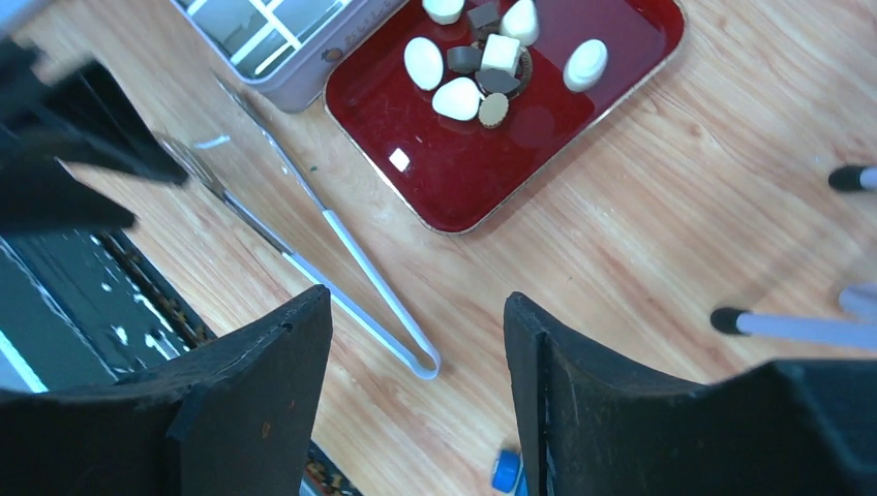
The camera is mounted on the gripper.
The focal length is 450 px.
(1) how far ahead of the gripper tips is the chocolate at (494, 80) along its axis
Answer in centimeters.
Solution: Roughly 22.3 cm.
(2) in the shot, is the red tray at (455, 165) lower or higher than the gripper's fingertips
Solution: In the shot, the red tray at (455, 165) appears higher than the gripper's fingertips.
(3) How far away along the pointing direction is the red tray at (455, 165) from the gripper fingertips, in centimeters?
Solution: Looks like 18.5 cm.
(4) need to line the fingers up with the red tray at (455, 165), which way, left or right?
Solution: Right, I think.
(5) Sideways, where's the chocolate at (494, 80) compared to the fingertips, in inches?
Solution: Looks like 2.0 in right.
